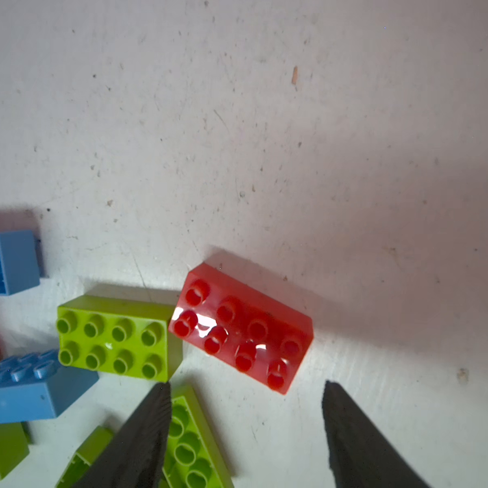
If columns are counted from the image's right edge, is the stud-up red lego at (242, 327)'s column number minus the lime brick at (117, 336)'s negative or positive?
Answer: negative
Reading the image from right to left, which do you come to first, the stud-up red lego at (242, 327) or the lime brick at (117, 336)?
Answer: the stud-up red lego
